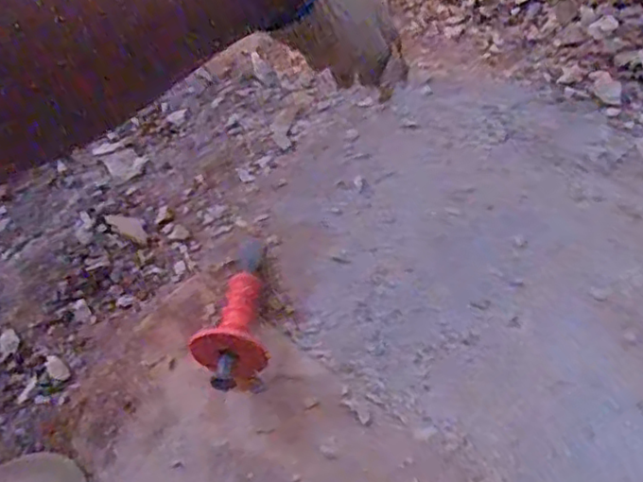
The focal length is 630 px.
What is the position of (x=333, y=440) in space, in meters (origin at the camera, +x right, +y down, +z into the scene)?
(0.012, 0.202, 0.634)

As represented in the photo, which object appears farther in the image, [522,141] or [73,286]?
[522,141]

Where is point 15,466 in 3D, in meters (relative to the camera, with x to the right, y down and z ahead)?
(-0.295, 0.217, 0.607)

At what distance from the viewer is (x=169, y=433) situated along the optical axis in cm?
63.8

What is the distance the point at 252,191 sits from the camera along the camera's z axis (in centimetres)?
77.5

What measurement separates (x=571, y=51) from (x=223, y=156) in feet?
1.63

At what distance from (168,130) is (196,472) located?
1.397 ft

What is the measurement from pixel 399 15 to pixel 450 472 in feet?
2.05

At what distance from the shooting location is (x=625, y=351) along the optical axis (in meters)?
0.67

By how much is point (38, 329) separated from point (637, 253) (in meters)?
0.68

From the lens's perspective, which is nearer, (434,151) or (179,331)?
(179,331)

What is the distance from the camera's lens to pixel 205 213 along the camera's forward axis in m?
0.77

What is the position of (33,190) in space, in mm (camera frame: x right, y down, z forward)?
(-347, -61, 758)

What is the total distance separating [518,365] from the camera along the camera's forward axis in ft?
2.15

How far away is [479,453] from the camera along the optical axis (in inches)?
24.23

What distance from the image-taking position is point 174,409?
2.124 ft

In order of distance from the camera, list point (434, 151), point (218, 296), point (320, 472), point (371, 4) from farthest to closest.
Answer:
point (371, 4) > point (434, 151) > point (218, 296) > point (320, 472)

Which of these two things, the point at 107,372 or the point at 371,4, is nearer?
the point at 107,372

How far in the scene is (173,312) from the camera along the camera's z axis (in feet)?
2.28

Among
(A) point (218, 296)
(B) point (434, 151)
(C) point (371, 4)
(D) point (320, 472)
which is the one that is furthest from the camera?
(C) point (371, 4)

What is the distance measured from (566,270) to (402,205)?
203 mm

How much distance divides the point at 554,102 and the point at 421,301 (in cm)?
34.9

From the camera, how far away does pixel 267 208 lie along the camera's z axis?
76.1cm
